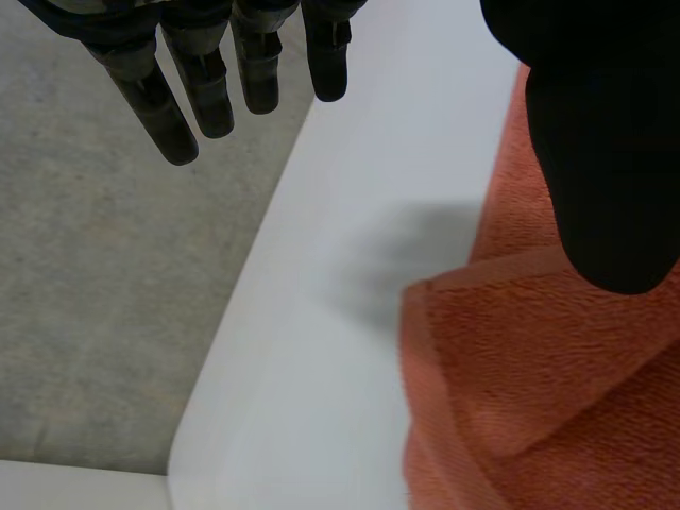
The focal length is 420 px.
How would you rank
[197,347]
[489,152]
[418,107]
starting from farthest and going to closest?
1. [197,347]
2. [418,107]
3. [489,152]

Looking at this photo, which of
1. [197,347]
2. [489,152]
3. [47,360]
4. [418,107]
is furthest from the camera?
[197,347]

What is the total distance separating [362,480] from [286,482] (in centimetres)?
8.4

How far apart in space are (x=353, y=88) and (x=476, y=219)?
0.276 meters

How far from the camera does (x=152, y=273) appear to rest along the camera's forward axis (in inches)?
19.02

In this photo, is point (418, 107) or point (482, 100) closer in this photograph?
point (482, 100)

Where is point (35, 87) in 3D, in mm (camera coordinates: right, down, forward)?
(-303, -170, 410)

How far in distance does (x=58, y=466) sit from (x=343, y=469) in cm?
37.6

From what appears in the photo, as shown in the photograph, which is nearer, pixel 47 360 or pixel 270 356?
pixel 270 356

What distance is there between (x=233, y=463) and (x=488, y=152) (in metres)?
0.325

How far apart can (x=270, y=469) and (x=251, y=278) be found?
0.231 meters

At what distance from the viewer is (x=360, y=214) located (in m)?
0.333

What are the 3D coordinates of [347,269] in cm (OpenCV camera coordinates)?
(0.5, 0.8, 32.0)

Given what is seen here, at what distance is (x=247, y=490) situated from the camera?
329mm

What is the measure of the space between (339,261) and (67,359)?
33.8 centimetres

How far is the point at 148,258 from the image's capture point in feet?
1.573

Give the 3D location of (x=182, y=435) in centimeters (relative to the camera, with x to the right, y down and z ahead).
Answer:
(-19.0, 21.2, 49.7)

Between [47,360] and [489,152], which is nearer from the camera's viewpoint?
[489,152]

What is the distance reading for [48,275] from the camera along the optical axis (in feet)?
1.425

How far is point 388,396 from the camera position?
0.771 feet

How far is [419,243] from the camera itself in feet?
0.855

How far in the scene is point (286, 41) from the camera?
525 mm

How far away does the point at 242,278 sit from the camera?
1.693 feet
